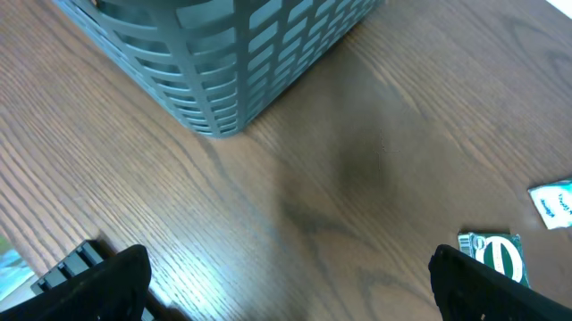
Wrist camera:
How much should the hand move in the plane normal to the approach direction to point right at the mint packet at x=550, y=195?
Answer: 32.7 cm right and 12.3 cm down
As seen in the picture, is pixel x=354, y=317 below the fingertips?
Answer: yes
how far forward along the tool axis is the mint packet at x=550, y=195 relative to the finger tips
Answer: 23.2 cm
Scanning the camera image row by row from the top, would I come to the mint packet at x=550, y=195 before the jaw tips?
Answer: yes
